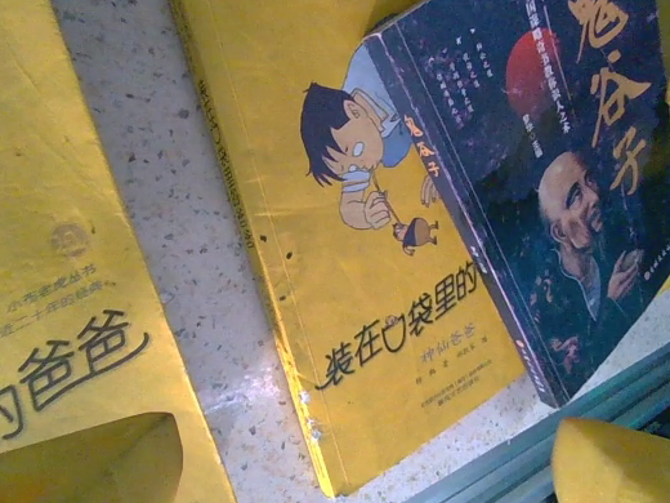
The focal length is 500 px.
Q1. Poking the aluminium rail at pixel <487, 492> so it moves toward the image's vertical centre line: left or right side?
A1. Right.

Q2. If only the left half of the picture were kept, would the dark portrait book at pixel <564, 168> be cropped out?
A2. Yes.

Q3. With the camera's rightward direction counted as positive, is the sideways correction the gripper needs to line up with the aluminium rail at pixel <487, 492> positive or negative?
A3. Positive.

